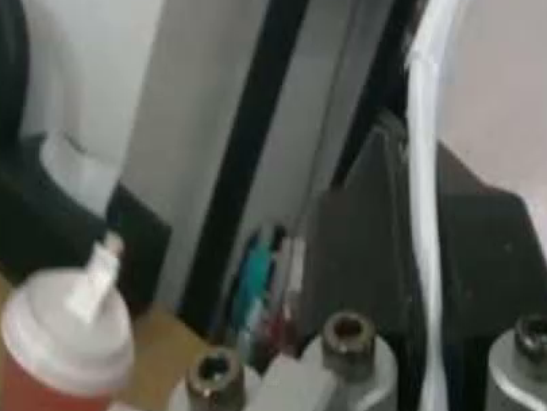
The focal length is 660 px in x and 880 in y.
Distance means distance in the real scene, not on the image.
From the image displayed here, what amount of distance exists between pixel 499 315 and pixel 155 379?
2.415ft

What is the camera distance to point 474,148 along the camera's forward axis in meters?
0.18

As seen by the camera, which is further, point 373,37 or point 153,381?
point 373,37

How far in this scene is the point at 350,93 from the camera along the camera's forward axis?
4.394ft

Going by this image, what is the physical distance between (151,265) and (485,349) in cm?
76.9

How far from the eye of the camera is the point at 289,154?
1.20 metres

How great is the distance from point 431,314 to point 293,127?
1.07 meters

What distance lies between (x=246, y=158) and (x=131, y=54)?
20.0 cm

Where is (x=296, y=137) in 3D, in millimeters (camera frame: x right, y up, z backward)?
(45, 93, -1192)

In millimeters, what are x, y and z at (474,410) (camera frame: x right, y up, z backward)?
(29, -22, -94)

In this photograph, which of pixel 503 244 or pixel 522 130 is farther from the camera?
pixel 522 130

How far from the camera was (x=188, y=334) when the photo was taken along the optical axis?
2.882 feet

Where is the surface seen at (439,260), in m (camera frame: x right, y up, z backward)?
(0.027, -0.007, -0.103)

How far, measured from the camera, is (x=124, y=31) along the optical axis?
2.821 ft

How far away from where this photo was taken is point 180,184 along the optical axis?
1002mm

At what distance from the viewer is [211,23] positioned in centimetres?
90.3

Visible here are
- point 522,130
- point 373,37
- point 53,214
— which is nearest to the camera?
point 522,130

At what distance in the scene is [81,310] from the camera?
486 mm

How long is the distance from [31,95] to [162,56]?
20.8 centimetres

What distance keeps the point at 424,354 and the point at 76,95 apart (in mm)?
875

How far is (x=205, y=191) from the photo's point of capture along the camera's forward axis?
105.6 cm

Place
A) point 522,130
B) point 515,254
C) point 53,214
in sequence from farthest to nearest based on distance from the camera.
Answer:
point 53,214, point 522,130, point 515,254
